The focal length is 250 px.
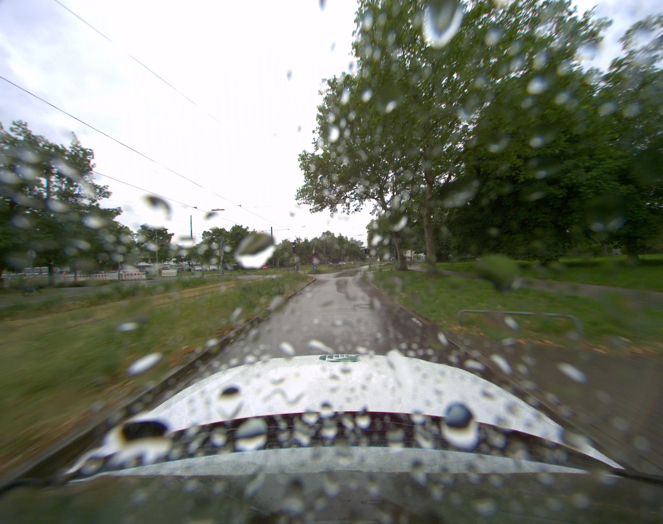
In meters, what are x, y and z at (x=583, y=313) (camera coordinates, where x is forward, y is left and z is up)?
(5.57, -5.55, -1.16)

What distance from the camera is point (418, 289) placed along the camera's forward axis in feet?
35.4

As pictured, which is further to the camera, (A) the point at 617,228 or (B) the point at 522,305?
(A) the point at 617,228

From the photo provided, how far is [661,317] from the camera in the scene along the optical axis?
16.0 feet

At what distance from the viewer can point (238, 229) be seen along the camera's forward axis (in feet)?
176

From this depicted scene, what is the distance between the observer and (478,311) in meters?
5.33

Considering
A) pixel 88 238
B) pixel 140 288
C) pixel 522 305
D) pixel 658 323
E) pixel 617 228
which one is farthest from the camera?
pixel 88 238

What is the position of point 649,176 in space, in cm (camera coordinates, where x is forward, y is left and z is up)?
(1589, -2008, 532)

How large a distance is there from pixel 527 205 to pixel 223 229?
151ft

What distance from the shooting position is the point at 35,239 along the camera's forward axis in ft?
54.9

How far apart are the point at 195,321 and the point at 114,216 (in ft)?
94.9

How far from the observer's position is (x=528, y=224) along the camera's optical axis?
1730 centimetres

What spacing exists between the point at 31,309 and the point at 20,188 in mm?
13543

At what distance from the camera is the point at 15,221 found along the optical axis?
17.4 m

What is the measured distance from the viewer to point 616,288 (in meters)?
8.39

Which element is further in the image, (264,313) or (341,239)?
(341,239)

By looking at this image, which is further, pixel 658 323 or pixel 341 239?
pixel 341 239

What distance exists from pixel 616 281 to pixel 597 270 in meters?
6.47

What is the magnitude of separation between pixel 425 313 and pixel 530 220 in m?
15.3

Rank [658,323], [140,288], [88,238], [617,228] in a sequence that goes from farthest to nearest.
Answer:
1. [88,238]
2. [617,228]
3. [140,288]
4. [658,323]

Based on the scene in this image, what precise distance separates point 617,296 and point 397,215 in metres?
19.5

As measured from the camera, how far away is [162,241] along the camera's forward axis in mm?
39977

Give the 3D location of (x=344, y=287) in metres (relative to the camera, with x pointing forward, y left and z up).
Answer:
(14.90, -0.50, -1.63)
